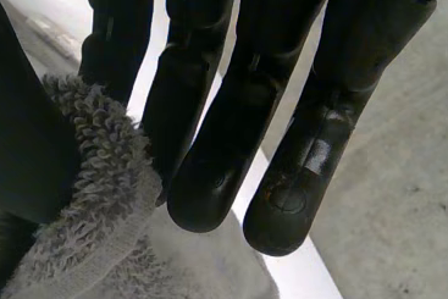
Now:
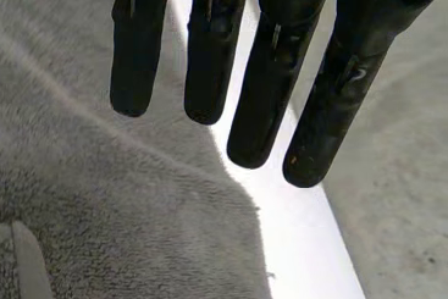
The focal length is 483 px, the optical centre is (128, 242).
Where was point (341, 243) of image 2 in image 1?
[332, 283]
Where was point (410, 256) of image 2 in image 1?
[389, 289]
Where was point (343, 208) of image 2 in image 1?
[329, 253]
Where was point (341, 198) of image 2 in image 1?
[327, 246]
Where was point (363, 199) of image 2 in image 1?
[344, 245]
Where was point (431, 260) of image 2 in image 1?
[406, 291]
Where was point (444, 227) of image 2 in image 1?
[412, 264]
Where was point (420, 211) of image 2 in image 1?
[391, 252]
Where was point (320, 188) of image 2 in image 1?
[308, 239]
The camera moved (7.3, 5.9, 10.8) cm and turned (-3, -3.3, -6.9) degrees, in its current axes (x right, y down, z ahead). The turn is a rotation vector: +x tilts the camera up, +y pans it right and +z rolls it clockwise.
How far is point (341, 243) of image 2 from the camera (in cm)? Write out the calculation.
Match in image 1: (332, 283)
Lens distortion: small
With the camera's turn undone = (332, 283) rotated by (3, 3.3, 6.9) degrees = (359, 285)
Disparity in y = 285 − 243 = 42 px
Pixels from centre = 285 − 242 = 43 px
Depth = (focal length × move down − pixels from centre × move ahead) / disparity = (483 × 5.9 − 43 × 10.8) / 42 = (2849.7 − 464.4) / 42 = 2385.3 / 42 = 56.8 cm
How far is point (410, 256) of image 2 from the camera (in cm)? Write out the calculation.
Match in image 1: (389, 289)
Lens distortion: small
With the camera's turn undone = (389, 289) rotated by (3, 3.3, 6.9) degrees = (418, 298)
Disparity in y = 298 − 256 = 42 px
Pixels from centre = 298 − 242 = 56 px
Depth = (focal length × move down − pixels from centre × move ahead) / disparity = (483 × 5.9 − 56 × 10.8) / 42 = (2849.7 − 604.8) / 42 = 2244.9 / 42 = 53.5 cm
